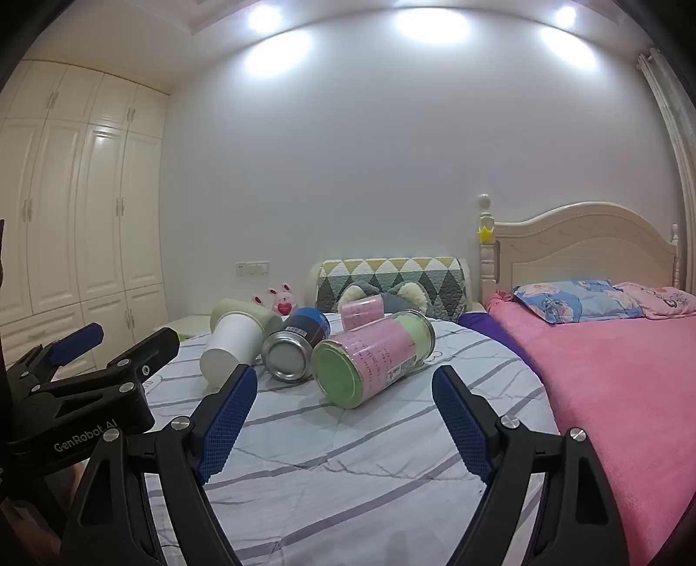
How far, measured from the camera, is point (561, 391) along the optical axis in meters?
0.414

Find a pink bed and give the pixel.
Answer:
[609, 370]

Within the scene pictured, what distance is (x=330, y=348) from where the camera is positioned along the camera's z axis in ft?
0.749

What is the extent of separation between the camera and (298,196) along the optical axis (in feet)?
4.524

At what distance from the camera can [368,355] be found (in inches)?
8.87

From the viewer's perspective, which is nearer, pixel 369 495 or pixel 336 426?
pixel 369 495

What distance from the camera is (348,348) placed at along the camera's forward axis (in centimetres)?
22.3

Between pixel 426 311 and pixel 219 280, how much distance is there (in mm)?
1319

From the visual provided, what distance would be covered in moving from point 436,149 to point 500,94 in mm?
568

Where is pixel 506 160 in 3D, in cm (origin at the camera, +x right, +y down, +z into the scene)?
(82.1, -69.0, 103.9)

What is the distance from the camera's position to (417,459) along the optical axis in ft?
0.497

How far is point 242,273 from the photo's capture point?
1576 millimetres

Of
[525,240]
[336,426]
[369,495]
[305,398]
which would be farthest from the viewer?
[525,240]

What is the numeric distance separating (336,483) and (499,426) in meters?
0.117

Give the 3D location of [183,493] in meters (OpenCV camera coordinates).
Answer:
(-0.038, 0.047, 0.043)

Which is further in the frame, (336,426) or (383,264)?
(383,264)

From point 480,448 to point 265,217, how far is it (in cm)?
156.5

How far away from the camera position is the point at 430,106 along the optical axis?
3.564ft
